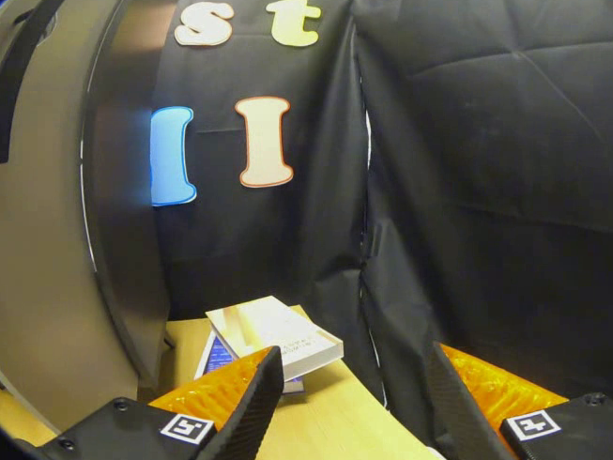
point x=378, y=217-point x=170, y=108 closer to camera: point x=170, y=108
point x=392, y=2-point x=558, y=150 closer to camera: point x=558, y=150
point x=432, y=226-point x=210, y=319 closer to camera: point x=210, y=319
